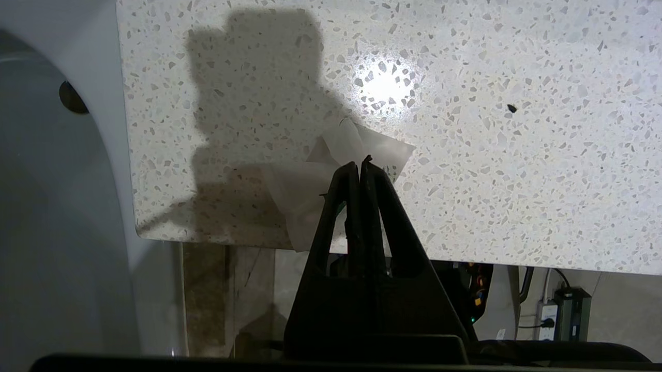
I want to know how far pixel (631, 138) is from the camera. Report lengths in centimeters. That's 19.9 centimeters.
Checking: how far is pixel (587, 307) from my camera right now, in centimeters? About 127.0 centimeters.
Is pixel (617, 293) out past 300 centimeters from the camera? No.
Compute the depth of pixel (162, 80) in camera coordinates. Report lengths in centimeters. I'd say 18.8 centimeters.
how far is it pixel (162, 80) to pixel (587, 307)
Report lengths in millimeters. They're about 1611 millimeters apart.
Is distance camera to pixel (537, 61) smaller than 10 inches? Yes.
